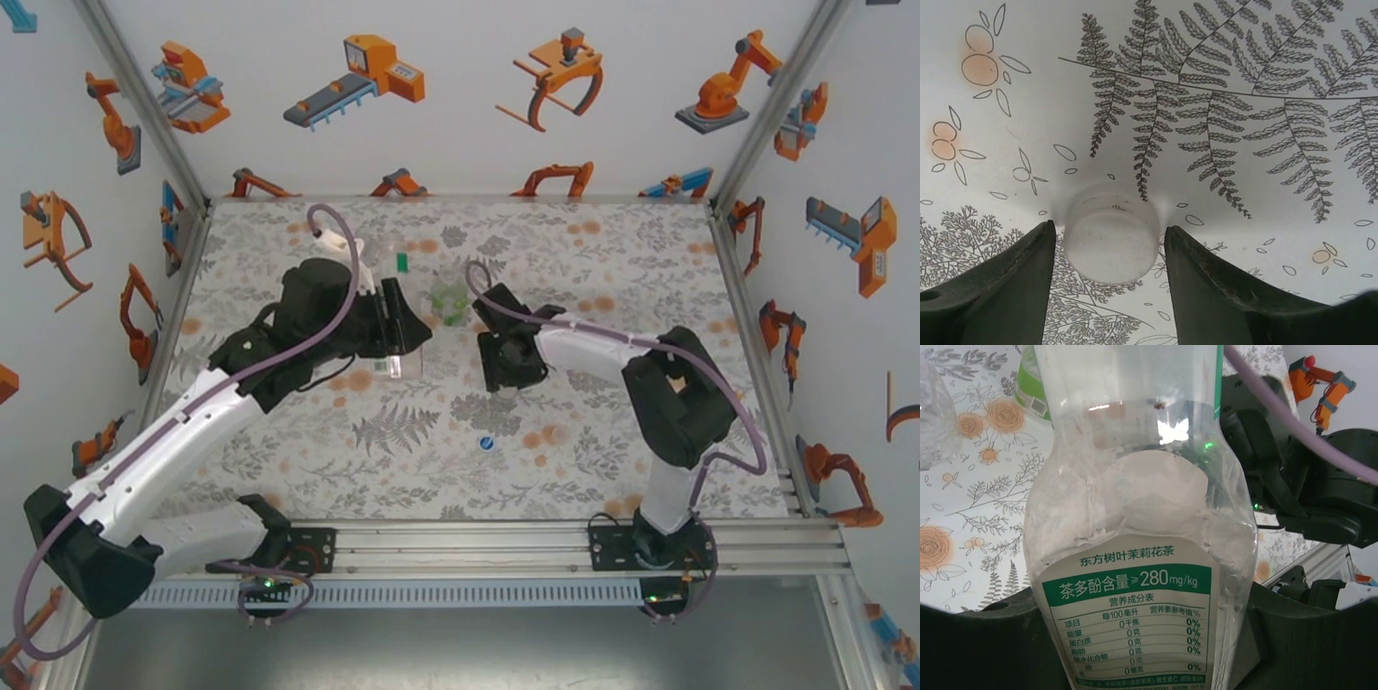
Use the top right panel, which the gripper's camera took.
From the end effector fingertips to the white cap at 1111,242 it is 12 mm.
